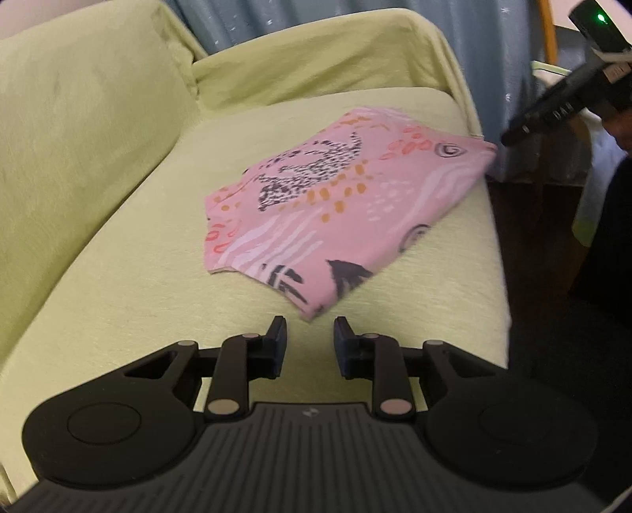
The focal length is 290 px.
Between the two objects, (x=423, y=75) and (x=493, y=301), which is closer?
(x=493, y=301)

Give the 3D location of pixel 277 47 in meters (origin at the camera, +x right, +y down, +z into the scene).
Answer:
(-0.076, -0.479, 0.543)

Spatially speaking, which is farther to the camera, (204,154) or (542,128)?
(204,154)

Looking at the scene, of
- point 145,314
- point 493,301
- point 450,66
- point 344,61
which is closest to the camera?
point 493,301

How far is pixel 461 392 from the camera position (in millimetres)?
62

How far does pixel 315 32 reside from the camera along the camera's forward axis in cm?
49.7

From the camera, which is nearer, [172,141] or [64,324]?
[64,324]

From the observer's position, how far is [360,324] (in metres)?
0.192

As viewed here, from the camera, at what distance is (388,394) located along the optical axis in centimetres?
6.6

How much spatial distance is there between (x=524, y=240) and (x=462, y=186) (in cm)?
71.8

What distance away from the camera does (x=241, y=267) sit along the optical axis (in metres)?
0.250

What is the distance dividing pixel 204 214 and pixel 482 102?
768mm

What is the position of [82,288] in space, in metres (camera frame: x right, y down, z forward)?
(-0.331, 0.042, 0.335)

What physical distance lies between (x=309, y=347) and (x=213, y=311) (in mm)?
90

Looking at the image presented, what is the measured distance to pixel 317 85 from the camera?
0.602 metres

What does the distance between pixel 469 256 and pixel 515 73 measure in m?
0.696

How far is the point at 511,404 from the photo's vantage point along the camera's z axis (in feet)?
0.176

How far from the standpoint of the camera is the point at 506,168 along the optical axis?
0.779 meters

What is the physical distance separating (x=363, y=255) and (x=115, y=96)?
574 mm

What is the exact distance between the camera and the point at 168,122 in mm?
574

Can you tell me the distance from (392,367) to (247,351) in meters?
0.050

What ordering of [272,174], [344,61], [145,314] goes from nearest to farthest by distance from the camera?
[145,314] → [272,174] → [344,61]

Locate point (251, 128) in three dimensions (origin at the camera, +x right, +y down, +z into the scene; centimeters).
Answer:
(-11.7, -25.5, 53.5)
